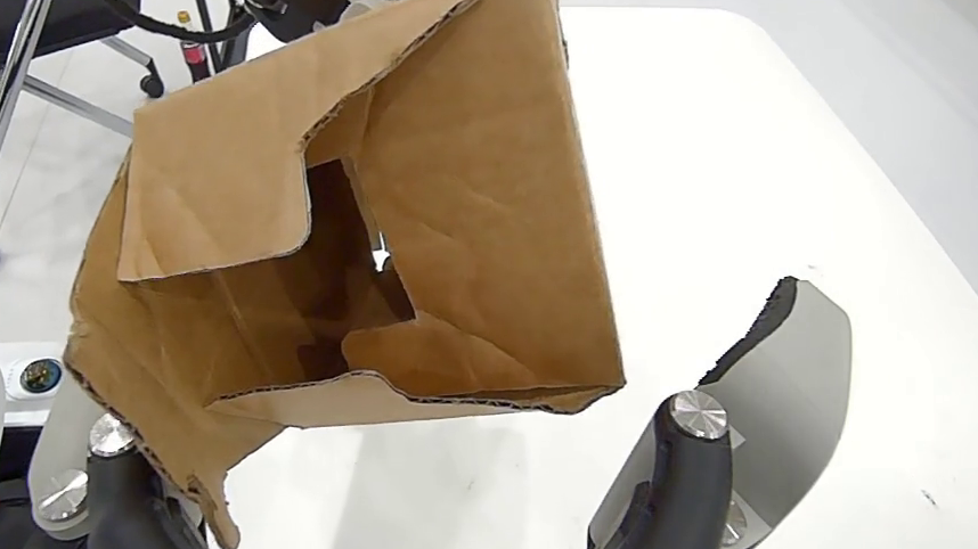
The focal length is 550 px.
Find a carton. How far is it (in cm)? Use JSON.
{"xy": [421, 161], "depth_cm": 10.4}
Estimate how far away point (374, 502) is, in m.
0.32
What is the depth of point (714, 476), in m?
0.07
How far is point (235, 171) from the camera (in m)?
0.10
